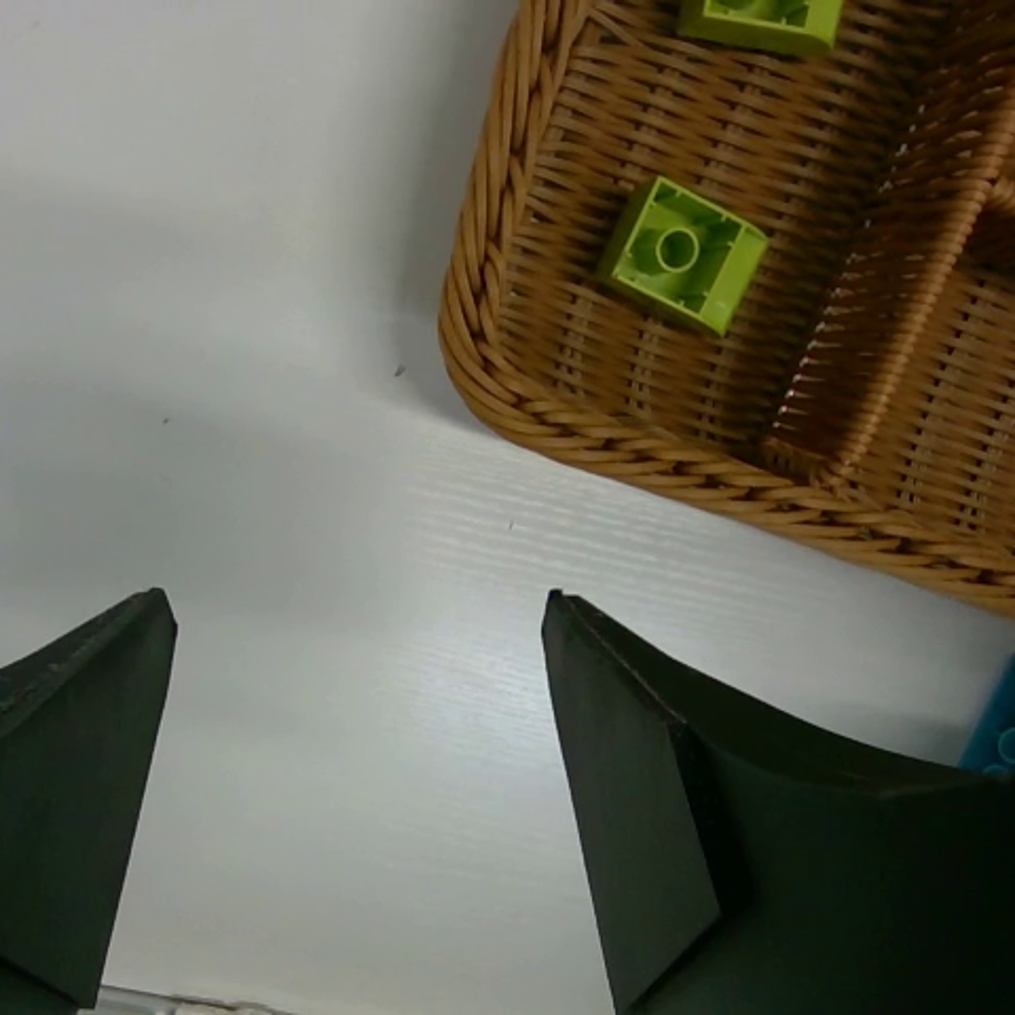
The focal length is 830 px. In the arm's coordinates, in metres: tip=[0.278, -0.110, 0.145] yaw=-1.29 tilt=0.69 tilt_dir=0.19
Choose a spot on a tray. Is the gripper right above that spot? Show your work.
Tray: at (895, 153)
Where the gripper would land: (341, 488)
Gap right in the picture ≈ 0.176 m
Gap up in the picture ≈ 0.108 m
Picture right, in the arm's axes = (cos(yaw), sin(yaw)) = (cos(-1.29), sin(-1.29)) = (0.277, -0.961)
Picture up, in the arm's axes = (-sin(yaw), cos(yaw)) = (0.961, 0.277)
Move = gap right · picture right + gap up · picture up = 0.176 · (0.277, -0.961) + 0.108 · (0.961, 0.277) = (0.153, -0.139) m
New position = tip + move = (0.278, -0.110) + (0.153, -0.139) = (0.431, -0.249) m
Length of the move = √(0.153² + (-0.139)²) = 0.207 m
Lined up (within 0.02 m)? 0.207 ≥ 0.02, so no
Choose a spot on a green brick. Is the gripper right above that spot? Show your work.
Green brick: at (684, 254)
Where the gripper would land: (341, 488)
Gap right in the picture ≈ 0.105 m
Gap up in the picture ≈ 0.076 m
Picture right, in the arm's axes = (cos(yaw), sin(yaw)) = (cos(-1.29), sin(-1.29)) = (0.277, -0.961)
Picture up, in the arm's axes = (-sin(yaw), cos(yaw)) = (0.961, 0.277)
Move = gap right · picture right + gap up · picture up = 0.105 · (0.277, -0.961) + 0.076 · (0.961, 0.277) = (0.102, -0.080) m
New position = tip + move = (0.278, -0.110) + (0.102, -0.080) = (0.380, -0.190) m
Length of the move = √(0.102² + (-0.080)²) = 0.130 m
Lined up (within 0.02 m)? 0.130 ≥ 0.02, so no
